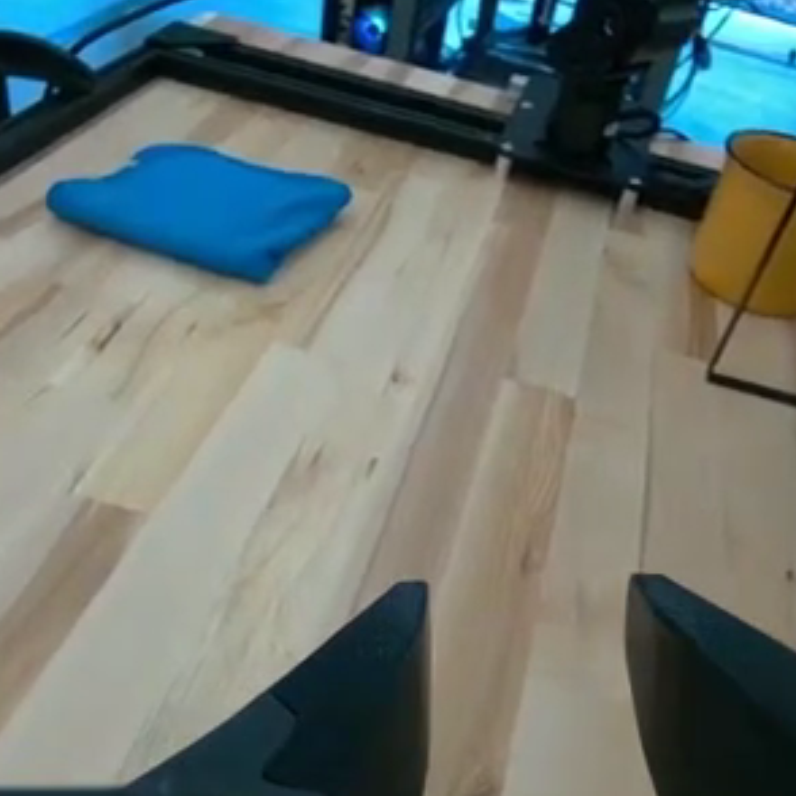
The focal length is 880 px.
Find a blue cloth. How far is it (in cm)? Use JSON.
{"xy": [201, 209], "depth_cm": 56.5}
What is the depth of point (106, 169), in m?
0.613
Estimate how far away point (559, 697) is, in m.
0.361
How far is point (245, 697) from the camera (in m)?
0.332
